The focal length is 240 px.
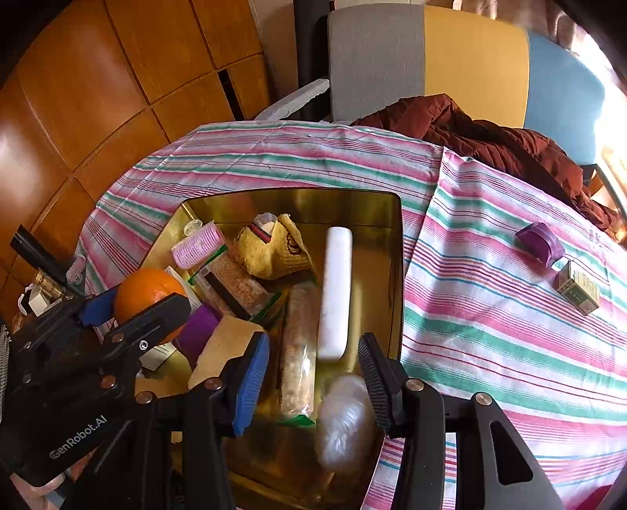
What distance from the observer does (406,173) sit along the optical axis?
29.9 centimetres

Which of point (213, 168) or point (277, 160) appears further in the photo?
point (213, 168)

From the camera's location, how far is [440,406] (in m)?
0.063

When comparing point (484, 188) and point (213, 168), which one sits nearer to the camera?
point (484, 188)

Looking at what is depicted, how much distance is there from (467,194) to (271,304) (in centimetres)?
28.9

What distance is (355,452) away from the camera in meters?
0.107

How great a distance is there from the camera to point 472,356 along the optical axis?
0.165 m

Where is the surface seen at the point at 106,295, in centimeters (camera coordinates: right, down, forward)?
(-13.7, 1.4, 11.6)

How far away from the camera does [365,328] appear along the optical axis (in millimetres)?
203

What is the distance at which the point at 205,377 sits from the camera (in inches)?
5.57

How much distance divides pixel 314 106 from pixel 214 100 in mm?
470

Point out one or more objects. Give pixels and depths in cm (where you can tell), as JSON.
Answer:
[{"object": "striped cloth", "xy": [490, 314], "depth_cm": 17.9}, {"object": "small box", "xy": [578, 288]}, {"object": "tin", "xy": [306, 204], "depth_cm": 25.6}, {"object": "clear bag", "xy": [345, 420]}, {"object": "white block", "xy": [335, 290]}, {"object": "maroon jacket", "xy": [490, 133], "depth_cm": 33.4}]

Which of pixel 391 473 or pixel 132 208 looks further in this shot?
pixel 132 208

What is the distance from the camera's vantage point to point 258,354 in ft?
0.334

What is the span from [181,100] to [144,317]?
3.468 feet

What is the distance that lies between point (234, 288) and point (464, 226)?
26.5 centimetres

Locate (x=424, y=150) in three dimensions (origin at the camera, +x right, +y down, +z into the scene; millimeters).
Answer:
(182, -203, 325)

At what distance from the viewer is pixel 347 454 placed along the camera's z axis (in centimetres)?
10.6
